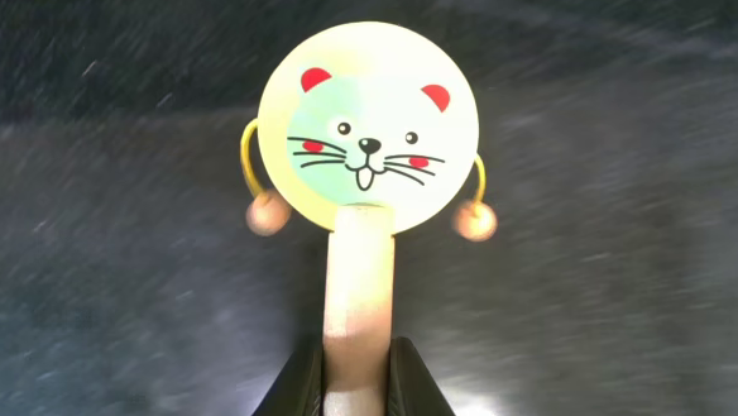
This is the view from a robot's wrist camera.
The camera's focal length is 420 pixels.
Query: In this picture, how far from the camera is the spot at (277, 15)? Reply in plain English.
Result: Looking through the camera, the spot at (277, 15) is about 21.4 centimetres away.
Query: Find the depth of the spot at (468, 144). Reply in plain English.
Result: The spot at (468, 144) is at a depth of 8.8 centimetres.
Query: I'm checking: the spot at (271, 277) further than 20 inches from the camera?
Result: No
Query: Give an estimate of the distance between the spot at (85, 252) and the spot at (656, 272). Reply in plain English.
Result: Measured in 3D, the distance from the spot at (85, 252) to the spot at (656, 272) is 26.7 centimetres.
